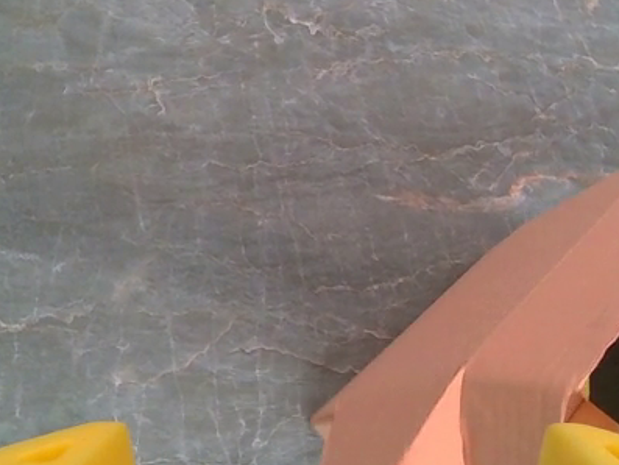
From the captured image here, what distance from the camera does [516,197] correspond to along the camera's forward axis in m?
0.384

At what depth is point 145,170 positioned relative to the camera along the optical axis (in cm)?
31.5

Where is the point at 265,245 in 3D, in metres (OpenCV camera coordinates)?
(-0.022, 0.007, 0.321)

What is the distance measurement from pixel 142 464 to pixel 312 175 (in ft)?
0.555

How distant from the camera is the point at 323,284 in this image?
0.324m

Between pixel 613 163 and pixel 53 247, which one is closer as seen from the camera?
pixel 53 247

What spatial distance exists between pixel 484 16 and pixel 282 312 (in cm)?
26.7

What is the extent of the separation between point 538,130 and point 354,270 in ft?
0.581

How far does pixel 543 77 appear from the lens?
0.429m

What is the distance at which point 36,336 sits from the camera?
27.3cm

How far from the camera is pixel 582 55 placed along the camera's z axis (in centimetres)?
45.1

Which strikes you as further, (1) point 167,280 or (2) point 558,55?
(2) point 558,55

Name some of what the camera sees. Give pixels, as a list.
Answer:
- box (538, 301)

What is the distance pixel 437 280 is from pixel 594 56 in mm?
241

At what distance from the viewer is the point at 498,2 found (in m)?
0.441

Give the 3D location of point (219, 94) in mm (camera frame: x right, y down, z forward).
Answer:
(-50, -77, 343)

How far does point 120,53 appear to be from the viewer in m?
0.332

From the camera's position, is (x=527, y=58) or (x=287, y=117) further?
(x=527, y=58)
